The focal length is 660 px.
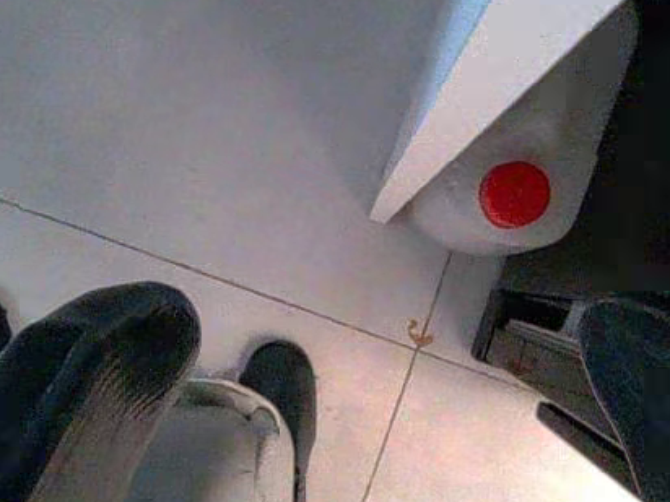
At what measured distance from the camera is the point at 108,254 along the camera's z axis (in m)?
0.646

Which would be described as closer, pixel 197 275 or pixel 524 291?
pixel 524 291

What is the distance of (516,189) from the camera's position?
0.439 metres

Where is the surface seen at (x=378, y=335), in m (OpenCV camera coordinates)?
(0.042, 0.082, 0.641)

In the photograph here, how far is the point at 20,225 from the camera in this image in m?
0.648

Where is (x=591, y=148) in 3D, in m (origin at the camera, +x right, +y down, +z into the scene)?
(0.180, -0.072, 0.458)

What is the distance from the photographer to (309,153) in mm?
640

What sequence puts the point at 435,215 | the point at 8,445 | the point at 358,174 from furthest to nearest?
the point at 358,174
the point at 435,215
the point at 8,445

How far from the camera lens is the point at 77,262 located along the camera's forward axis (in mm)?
647

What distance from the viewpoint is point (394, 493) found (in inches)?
25.20

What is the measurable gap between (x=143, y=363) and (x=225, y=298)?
1.851 feet

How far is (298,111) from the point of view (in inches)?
25.17

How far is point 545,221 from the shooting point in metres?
0.455

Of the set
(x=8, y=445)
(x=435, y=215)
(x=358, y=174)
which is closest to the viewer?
(x=8, y=445)

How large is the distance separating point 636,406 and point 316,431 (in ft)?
1.856

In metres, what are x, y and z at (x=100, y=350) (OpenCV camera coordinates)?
(-0.027, 0.011, 0.074)

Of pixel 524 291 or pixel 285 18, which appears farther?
pixel 285 18

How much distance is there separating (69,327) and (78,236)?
2.009 ft

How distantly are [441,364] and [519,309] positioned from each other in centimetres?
13.6

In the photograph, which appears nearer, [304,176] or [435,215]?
[435,215]

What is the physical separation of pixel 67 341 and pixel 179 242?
58.5 centimetres

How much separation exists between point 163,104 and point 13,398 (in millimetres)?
615

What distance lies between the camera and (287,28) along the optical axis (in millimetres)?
640
